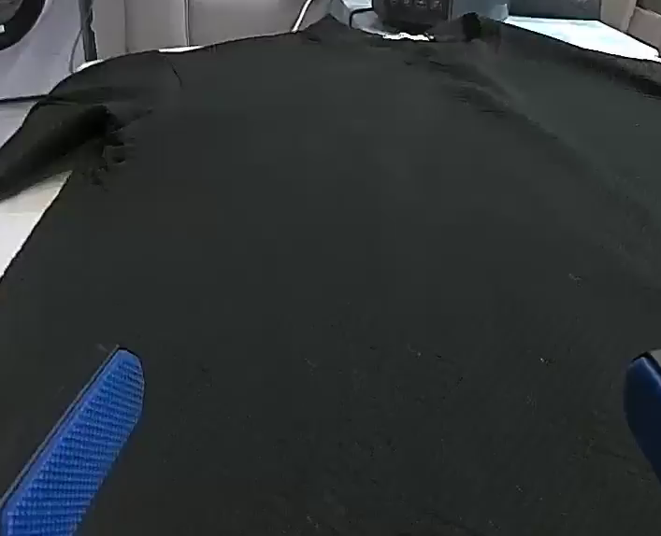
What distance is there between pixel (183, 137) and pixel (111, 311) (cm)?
18.5
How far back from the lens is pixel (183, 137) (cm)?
40.6
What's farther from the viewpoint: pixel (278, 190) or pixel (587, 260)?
pixel (278, 190)
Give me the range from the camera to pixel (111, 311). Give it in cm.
26.2
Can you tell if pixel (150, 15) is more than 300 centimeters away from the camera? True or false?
false
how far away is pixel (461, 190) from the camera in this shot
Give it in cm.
35.0
